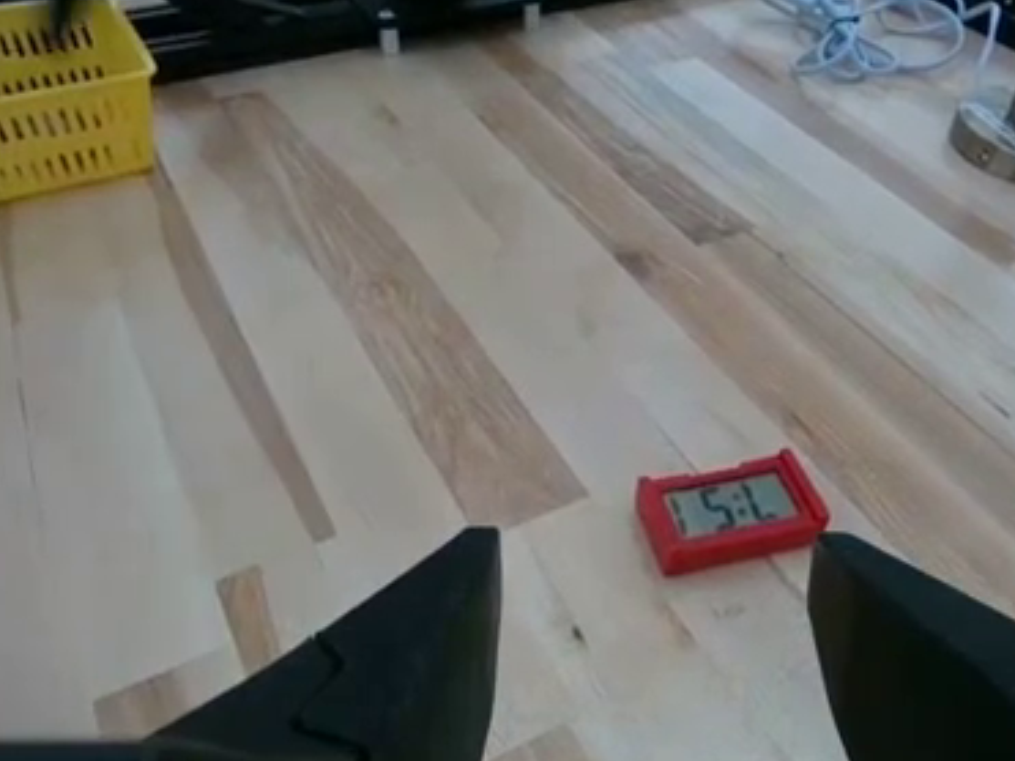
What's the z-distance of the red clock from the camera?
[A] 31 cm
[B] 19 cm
[A] 31 cm
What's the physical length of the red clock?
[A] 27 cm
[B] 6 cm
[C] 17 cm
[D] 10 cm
[B] 6 cm
